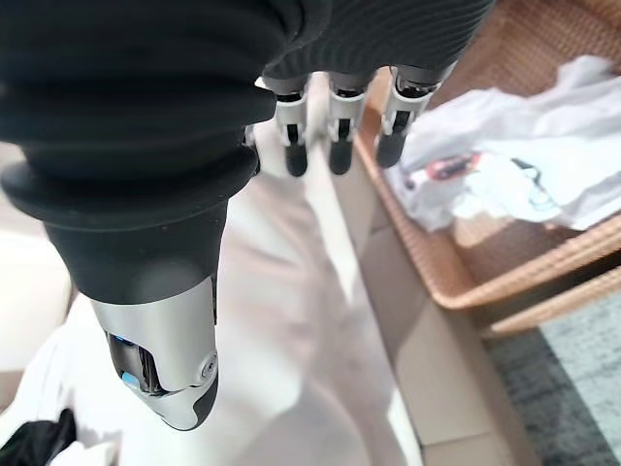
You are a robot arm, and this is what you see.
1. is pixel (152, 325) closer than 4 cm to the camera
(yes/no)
no
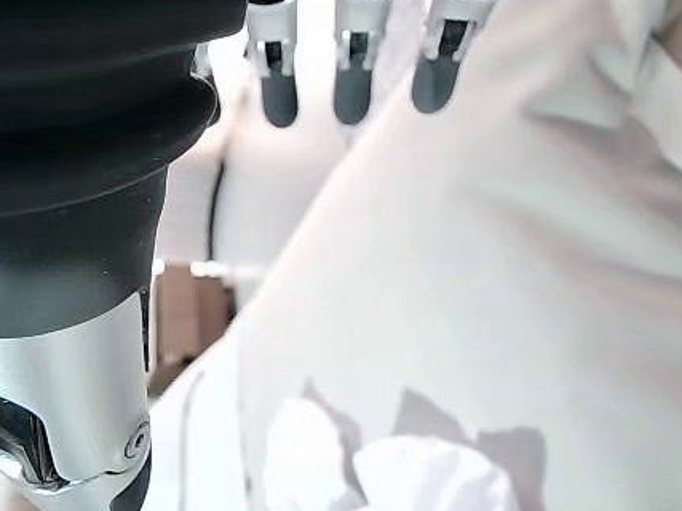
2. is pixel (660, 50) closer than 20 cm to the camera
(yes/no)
no
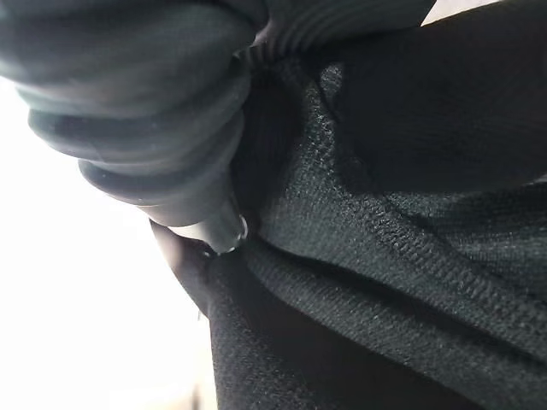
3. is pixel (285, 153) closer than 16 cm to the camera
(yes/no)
yes
